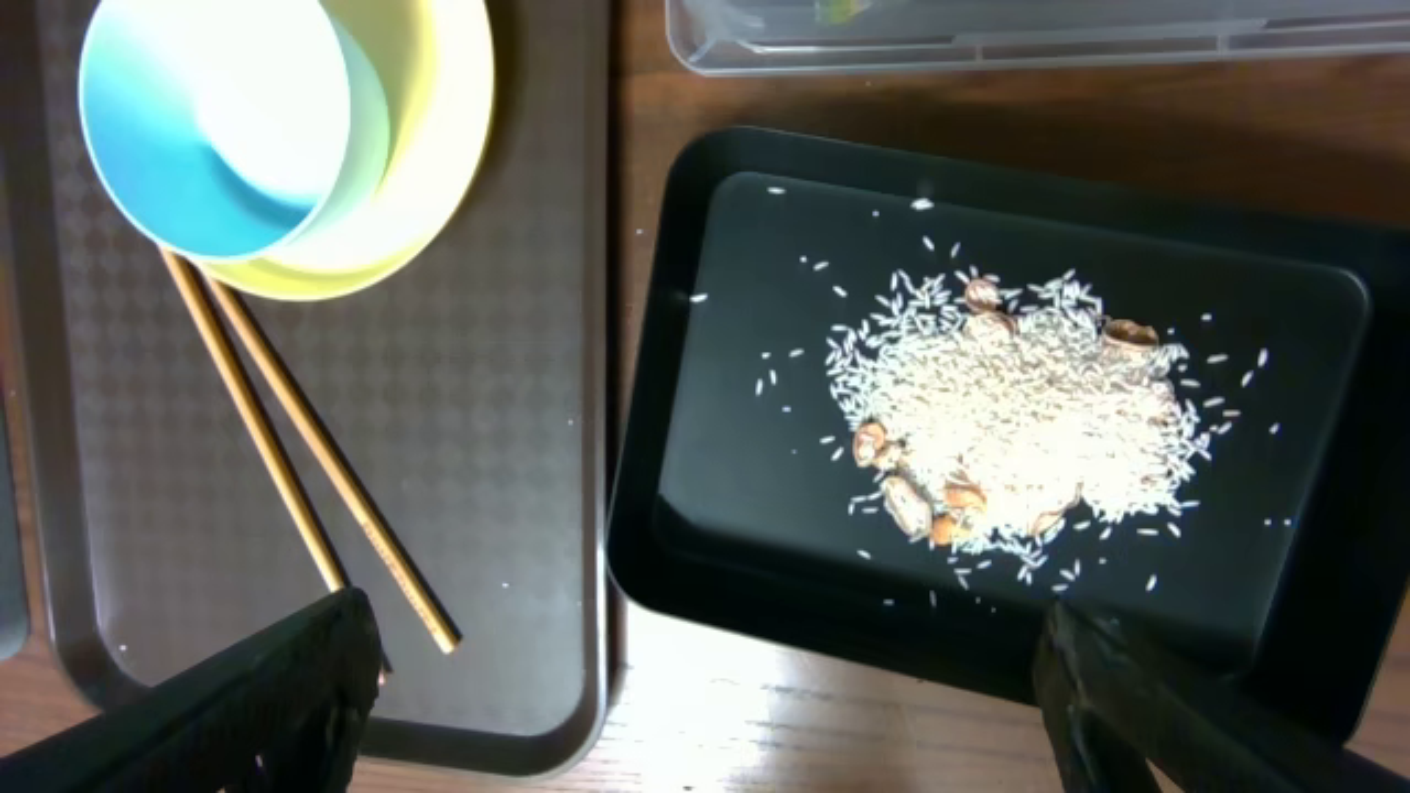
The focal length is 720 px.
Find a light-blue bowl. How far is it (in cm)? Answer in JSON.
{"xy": [232, 100], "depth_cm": 32.0}
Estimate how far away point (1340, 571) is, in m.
0.258
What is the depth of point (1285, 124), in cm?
25.7
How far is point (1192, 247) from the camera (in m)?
0.264
